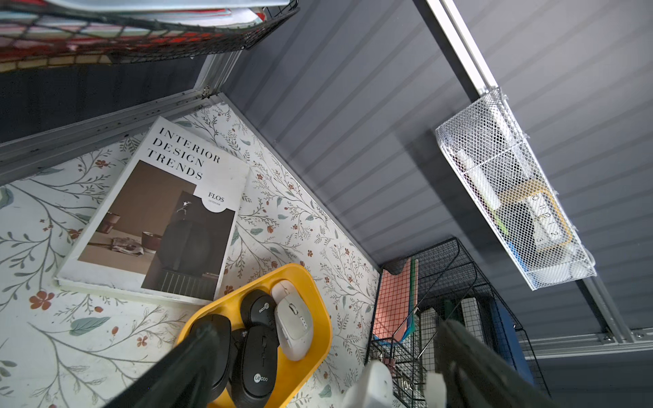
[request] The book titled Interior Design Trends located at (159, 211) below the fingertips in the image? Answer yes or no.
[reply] No.
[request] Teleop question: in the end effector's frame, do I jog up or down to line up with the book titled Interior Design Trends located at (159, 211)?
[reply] Down.
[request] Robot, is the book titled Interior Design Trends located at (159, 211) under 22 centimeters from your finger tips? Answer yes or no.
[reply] No.
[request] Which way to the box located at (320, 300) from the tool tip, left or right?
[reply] Left.
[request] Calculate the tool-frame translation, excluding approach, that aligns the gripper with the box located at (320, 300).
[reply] Left by 1.1 centimeters, then down by 27.1 centimeters.
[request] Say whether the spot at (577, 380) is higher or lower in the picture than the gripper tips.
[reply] Lower.
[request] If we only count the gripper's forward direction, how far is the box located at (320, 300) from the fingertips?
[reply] ~25.7 centimeters.
